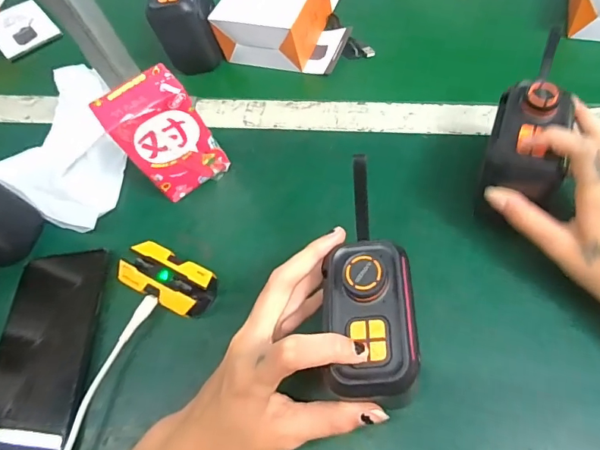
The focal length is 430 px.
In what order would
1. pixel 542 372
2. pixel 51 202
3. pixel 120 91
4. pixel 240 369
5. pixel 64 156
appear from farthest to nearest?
1. pixel 64 156
2. pixel 51 202
3. pixel 120 91
4. pixel 542 372
5. pixel 240 369

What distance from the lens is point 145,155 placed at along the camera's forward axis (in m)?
0.373

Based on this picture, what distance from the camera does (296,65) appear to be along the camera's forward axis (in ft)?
1.561

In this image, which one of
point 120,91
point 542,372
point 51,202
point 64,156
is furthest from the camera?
point 64,156

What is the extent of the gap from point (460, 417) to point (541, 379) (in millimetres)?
62

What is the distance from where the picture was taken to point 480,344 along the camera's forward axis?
1.023ft

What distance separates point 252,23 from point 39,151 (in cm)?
24.2

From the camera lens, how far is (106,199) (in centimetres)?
44.3

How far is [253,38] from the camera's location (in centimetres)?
47.3

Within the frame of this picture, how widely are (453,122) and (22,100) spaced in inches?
19.45

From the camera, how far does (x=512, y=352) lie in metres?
0.304

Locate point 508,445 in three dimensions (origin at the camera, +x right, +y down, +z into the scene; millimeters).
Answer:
(140, 145, 288)

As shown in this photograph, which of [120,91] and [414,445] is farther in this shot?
[120,91]

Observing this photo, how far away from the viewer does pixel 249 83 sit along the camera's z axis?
0.538 m

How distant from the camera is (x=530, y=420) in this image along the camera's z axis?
289 millimetres

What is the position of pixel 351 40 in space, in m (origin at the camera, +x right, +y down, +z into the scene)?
(0.062, -0.218, 0.485)

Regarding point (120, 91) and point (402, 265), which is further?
point (120, 91)

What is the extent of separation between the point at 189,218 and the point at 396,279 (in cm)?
23.4

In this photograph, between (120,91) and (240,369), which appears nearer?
(240,369)

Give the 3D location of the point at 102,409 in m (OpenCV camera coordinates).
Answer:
(-0.139, 0.131, 0.366)

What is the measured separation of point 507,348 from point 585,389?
0.054m

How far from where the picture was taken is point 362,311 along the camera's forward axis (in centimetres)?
25.0

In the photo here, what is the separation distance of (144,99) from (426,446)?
318 mm
